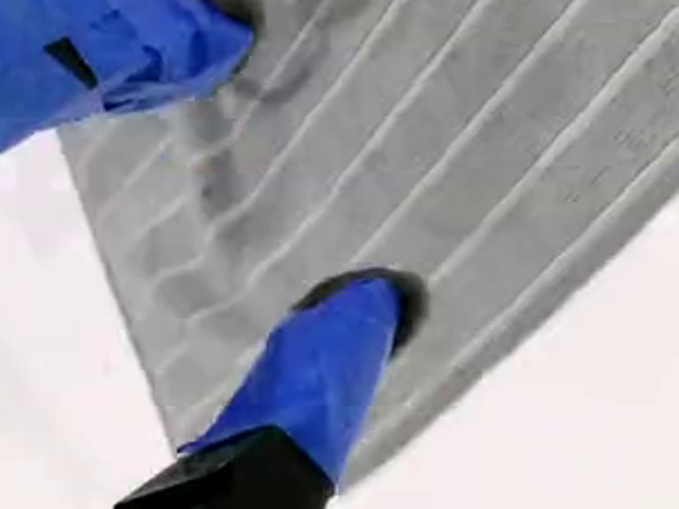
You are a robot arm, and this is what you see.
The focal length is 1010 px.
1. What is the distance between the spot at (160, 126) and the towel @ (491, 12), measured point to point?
0.178 metres
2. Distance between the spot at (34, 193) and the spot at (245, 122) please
0.174 metres
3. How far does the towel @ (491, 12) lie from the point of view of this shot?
0.296 metres
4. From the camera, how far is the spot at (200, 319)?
0.411 metres
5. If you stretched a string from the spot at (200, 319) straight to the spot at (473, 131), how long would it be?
0.157 metres
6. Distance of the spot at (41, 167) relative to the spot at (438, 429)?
0.279 metres
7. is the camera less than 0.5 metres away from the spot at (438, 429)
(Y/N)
Y
